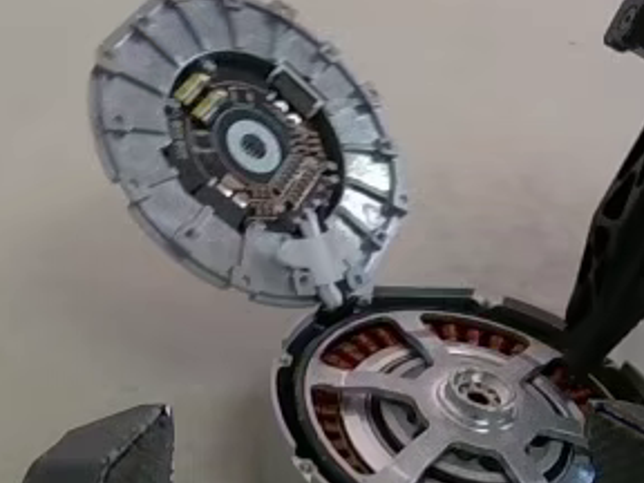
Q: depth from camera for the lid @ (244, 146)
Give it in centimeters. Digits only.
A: 22.5
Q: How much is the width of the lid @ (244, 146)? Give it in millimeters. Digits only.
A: 90
